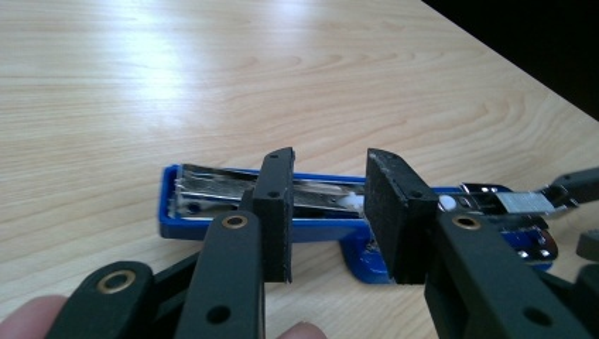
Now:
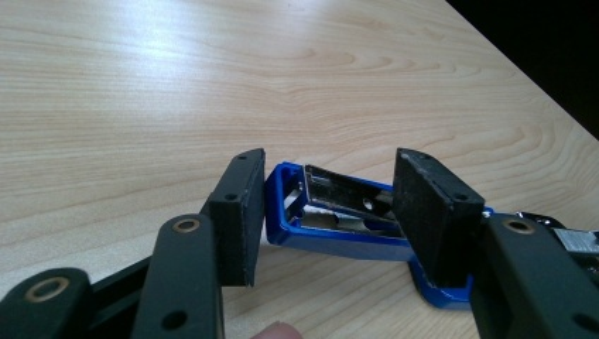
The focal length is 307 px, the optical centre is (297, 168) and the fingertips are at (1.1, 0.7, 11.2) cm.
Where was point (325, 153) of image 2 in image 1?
[259, 151]
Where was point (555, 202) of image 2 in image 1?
[518, 172]
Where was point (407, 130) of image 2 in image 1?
[352, 121]
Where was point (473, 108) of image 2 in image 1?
[431, 91]
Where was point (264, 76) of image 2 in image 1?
[202, 89]
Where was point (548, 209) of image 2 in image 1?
[508, 180]
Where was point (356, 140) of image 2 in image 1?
[294, 136]
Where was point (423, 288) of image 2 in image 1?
[353, 266]
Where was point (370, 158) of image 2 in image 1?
[308, 151]
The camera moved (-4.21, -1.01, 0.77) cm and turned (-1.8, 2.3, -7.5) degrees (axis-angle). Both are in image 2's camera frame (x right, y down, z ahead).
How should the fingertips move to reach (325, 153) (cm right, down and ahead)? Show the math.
Match in image 1: (259, 151)
Lens distortion: small
With the camera's turn undone = (259, 151) rotated by (1.8, -2.3, 7.5) degrees = (250, 136)
Shift in x = 250 − 325 = -75 px
Pixels from centre = 250 − 297 = -47 px
Depth = (focal length × move right − pixels from centre × move ahead) / shift = (307 × (-4.21) − (-47) × 0.77) / (-75) = (-1292.47 − (-36.19)) / (-75) = -1256.28 / (-75) = 16.8 cm
Right of the camera = (x − centre x) × depth / focal length = (325 − 297) × 16.8 / 307 = 1.5 cm
Down from the camera = (y − centre y) × depth / focal length = (153 − 168) × 16.8 / 307 = -0.8 cm
Offset = (right, down, depth) − fingertips = (1.5, -0.8, 16.8) − (1.1, 0.7, 11.2) = (0.4, -1.5, 5.6) cm
Between the fingers? no
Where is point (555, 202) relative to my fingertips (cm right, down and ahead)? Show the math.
Match in image 1: (518, 172)
Lens distortion: small
With the camera's turn undone = (518, 172) rotated by (1.8, -2.3, 7.5) degrees = (498, 190)
Shift in x = 498 − 555 = -57 px
Pixels from centre = 498 − 297 = 201 px
Depth = (focal length × move right − pixels from centre × move ahead) / shift = (307 × (-4.21) − 201 × 0.77) / (-57) = (-1292.47 − 154.77) / (-57) = -1447.24 / (-57) = 25.4 cm
Right of the camera ≈ 21.6 cm
Down from the camera ≈ 2.8 cm
Offset = (right, down, depth) − fingertips = (21.6, 2.8, 25.4) − (1.1, 0.7, 11.2) = (20.5, 2.1, 14.2) cm
Between the fingers? no
